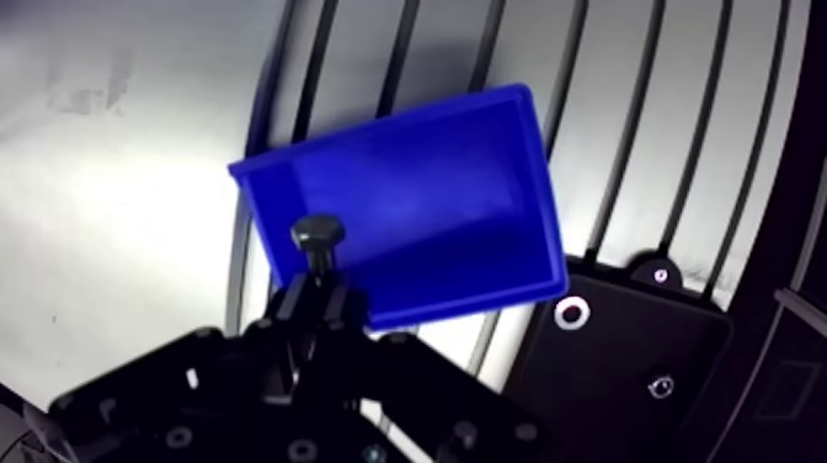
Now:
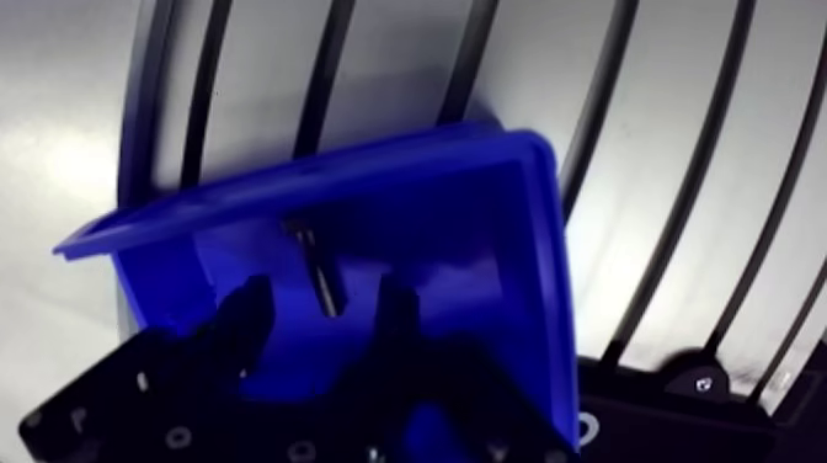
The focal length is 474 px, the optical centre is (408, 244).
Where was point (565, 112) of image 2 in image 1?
[544, 91]
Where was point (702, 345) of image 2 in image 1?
[655, 247]
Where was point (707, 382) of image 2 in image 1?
[663, 273]
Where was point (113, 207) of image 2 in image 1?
[242, 157]
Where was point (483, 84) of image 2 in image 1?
[493, 75]
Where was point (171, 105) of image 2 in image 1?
[287, 90]
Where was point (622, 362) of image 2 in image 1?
[599, 260]
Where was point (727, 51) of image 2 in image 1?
[648, 47]
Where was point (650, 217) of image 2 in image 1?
[604, 155]
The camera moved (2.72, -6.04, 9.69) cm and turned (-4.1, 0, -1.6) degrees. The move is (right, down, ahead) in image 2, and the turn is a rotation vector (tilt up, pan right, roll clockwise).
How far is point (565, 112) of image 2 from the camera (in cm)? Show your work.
Match in image 1: (544, 91)
Lens distortion: too large to triangulate
Estimated depth ≈ 16.0 cm
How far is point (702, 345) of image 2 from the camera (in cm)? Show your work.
Match in image 1: (655, 247)
Lens distortion: too large to triangulate
Estimated depth ≈ 18.6 cm
